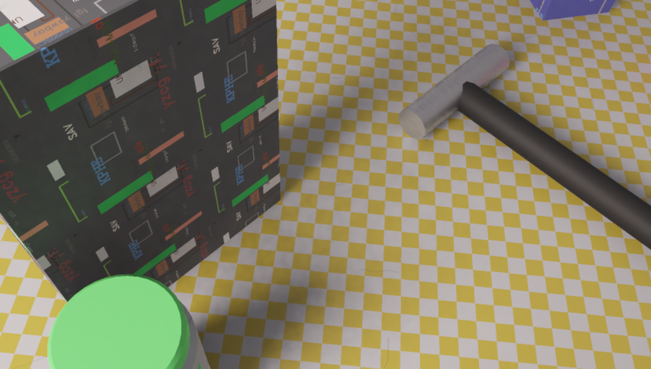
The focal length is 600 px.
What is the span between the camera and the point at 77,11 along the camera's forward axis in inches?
8.71

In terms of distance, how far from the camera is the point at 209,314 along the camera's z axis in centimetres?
38.4

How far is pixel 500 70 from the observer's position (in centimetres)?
49.8

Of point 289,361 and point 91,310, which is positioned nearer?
point 91,310

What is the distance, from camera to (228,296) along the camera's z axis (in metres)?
0.39

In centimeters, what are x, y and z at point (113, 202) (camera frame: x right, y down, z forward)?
(-10.4, 0.9, 29.4)

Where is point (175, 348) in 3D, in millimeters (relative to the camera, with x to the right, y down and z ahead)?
(-65, 71, 260)

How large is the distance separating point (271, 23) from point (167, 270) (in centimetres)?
17.2

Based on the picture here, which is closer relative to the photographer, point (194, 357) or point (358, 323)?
point (194, 357)

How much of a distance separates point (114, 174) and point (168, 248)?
9.1 cm

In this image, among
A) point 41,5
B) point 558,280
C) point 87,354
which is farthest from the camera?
point 558,280

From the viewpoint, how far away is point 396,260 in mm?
412

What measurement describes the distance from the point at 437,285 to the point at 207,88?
0.682ft

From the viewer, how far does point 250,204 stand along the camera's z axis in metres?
0.40

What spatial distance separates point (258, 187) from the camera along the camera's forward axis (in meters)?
0.40

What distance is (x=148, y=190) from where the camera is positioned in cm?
30.9

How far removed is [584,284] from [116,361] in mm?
307
